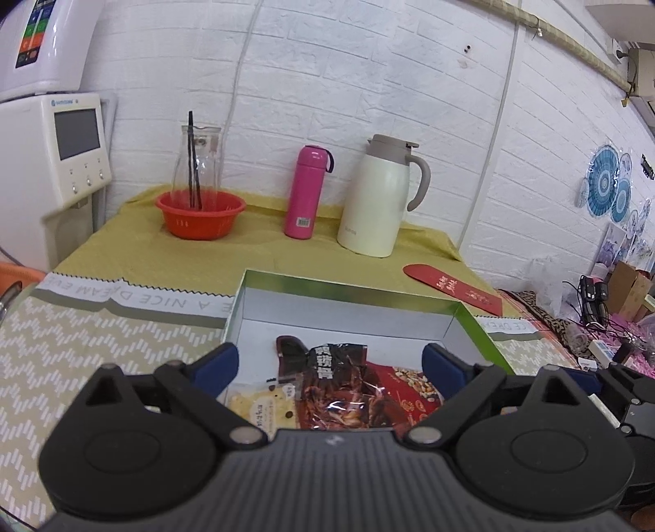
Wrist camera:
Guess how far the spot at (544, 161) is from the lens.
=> 77.2 cm
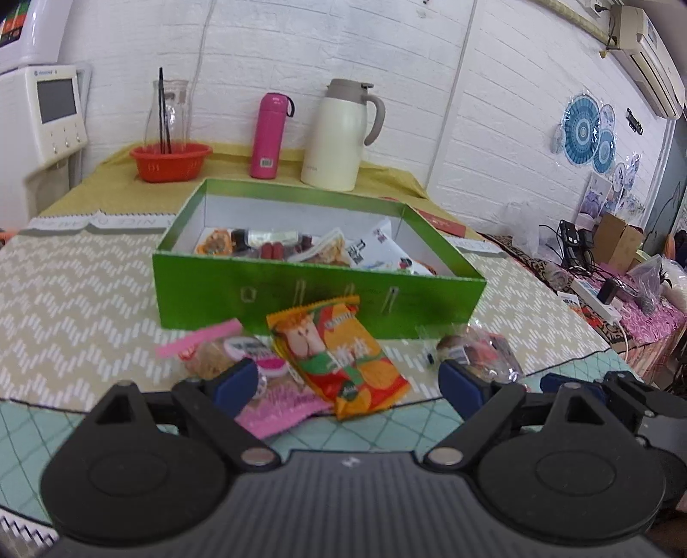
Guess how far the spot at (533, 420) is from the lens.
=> 8.4 cm
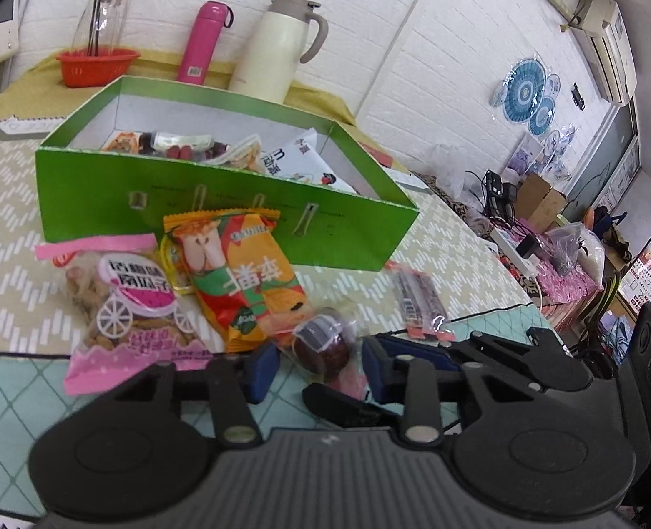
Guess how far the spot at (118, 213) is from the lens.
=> 15.7 cm
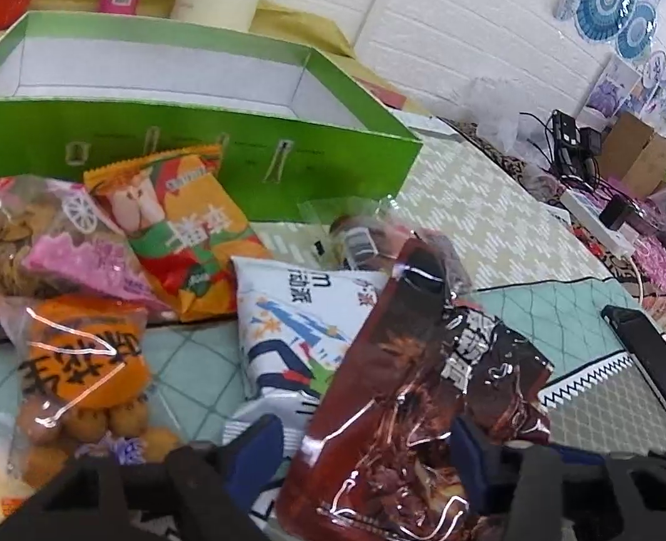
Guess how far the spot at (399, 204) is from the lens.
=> 36.8 cm
